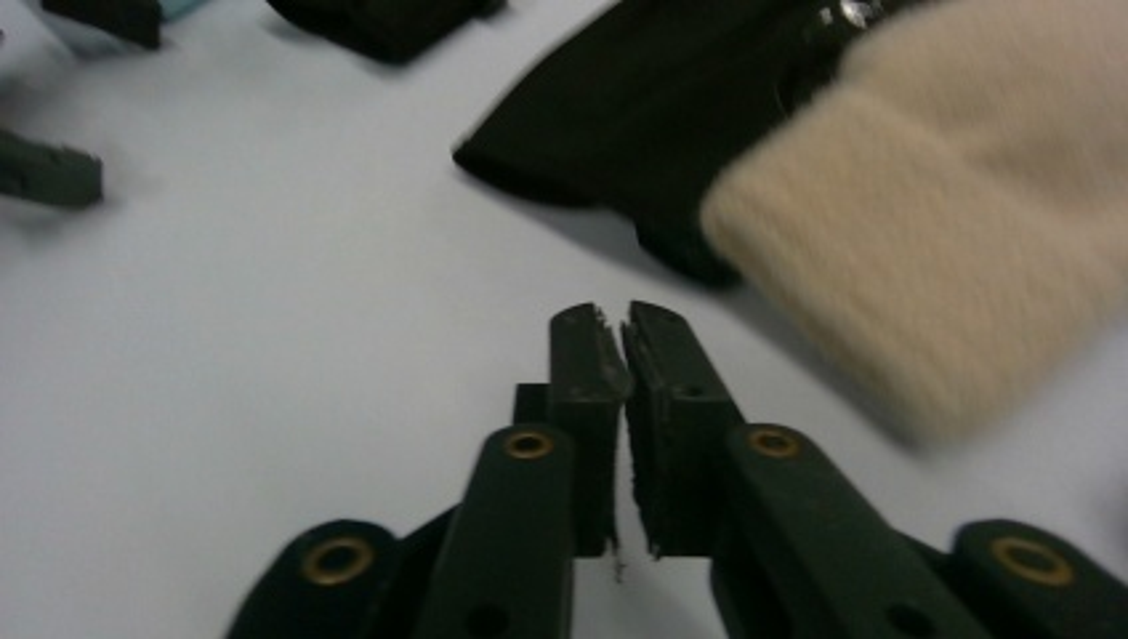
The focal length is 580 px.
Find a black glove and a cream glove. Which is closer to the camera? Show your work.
Black glove: pixel (626, 121), depth ≈ 16.8 cm
Cream glove: pixel (959, 187), depth ≈ 12.5 cm
Comparison: 12.5 < 16.8
Closer to the camera: cream glove
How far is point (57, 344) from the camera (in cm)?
17.5
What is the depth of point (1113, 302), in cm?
11.7
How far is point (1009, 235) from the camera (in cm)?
12.1
